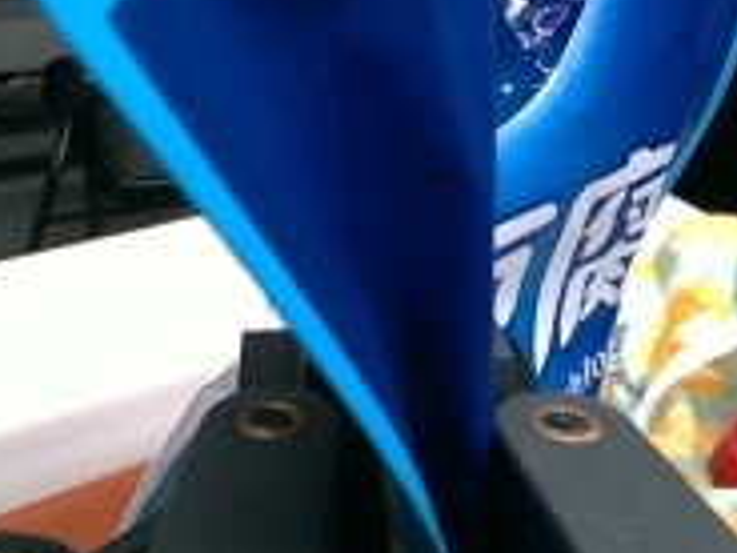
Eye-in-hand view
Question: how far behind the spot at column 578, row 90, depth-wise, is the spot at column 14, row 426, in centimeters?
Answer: Approximately 14.8 centimetres.

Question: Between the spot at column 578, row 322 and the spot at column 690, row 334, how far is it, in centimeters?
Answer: Approximately 18.7 centimetres.

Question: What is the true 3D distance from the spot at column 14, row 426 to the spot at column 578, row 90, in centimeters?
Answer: Approximately 21.5 centimetres.

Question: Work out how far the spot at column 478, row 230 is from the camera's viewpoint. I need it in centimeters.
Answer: Approximately 6.9 centimetres.

